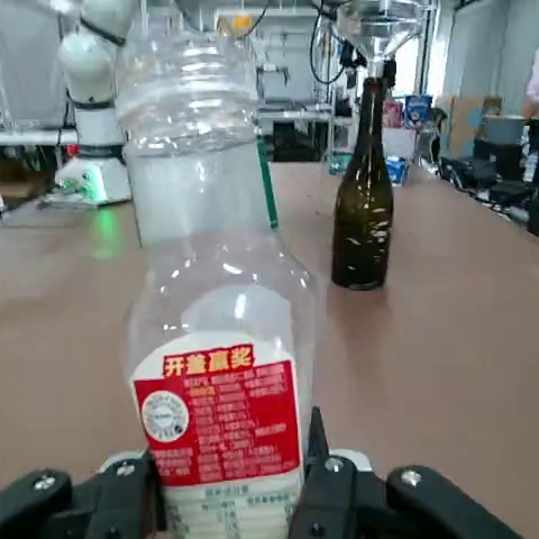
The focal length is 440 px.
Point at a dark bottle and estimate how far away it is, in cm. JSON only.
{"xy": [364, 202], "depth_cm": 60.9}
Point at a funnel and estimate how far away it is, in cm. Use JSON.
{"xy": [376, 27], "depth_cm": 54.0}
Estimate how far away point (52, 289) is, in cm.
65.6
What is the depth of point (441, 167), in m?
1.516
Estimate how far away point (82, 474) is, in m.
0.340
